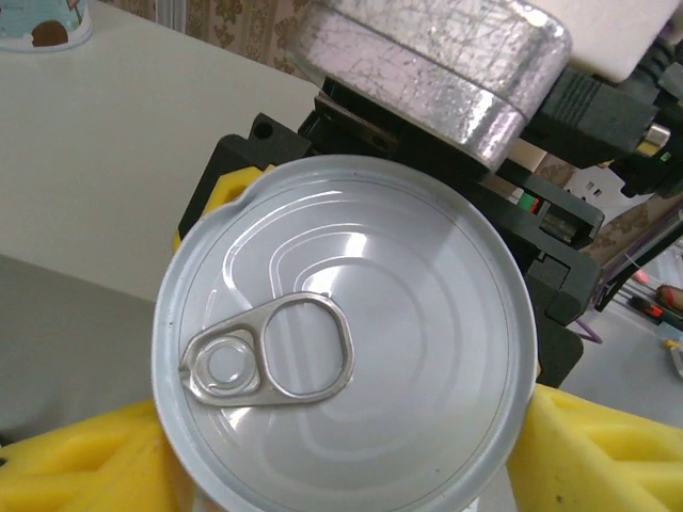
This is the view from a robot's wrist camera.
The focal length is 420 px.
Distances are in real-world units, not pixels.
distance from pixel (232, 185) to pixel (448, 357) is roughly 3.2 in
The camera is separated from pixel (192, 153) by 8.7 in.
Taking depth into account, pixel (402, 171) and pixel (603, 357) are 33.2 in apart.
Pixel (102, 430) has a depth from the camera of 2.9 in.
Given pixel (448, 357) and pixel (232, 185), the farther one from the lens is pixel (232, 185).
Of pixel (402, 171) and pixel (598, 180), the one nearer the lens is pixel (402, 171).
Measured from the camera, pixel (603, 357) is 29.9 in away.
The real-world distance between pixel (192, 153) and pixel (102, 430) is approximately 6.9 in.
